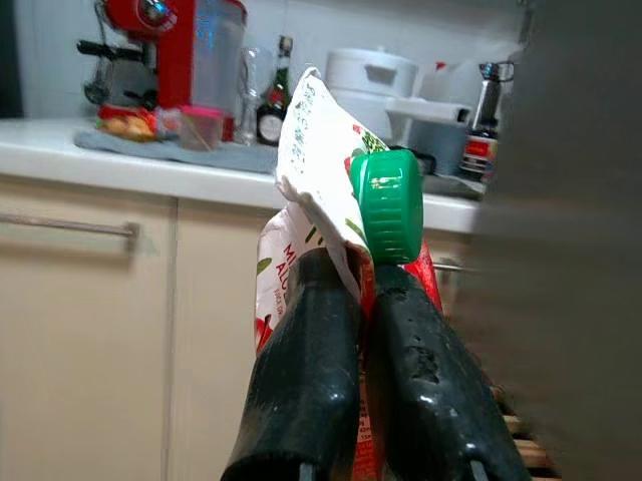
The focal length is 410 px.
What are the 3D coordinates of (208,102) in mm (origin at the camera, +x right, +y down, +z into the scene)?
(-223, -264, 805)

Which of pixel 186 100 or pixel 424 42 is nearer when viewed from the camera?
pixel 186 100

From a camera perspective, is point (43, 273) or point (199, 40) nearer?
point (43, 273)

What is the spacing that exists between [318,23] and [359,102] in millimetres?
303

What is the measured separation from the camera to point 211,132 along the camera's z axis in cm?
61.3

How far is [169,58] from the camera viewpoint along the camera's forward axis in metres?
0.768

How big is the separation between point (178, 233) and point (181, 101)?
38.3 centimetres

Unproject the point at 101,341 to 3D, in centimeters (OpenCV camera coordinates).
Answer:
(-30.2, 14.6, 56.1)

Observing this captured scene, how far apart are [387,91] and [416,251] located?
0.756m

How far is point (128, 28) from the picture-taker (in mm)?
753

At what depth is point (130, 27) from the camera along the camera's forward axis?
0.750 metres

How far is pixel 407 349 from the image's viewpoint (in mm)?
62

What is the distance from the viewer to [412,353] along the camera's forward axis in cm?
6.2

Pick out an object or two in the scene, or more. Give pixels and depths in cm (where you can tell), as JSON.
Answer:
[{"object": "drink pouch", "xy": [321, 189]}, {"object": "green cap", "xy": [390, 204], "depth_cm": 8.4}]

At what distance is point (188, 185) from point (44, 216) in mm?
184

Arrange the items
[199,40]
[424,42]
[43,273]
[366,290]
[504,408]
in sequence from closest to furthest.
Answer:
[366,290] < [504,408] < [43,273] < [199,40] < [424,42]

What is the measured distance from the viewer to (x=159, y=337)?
0.567 metres

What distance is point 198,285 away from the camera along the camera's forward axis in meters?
0.548
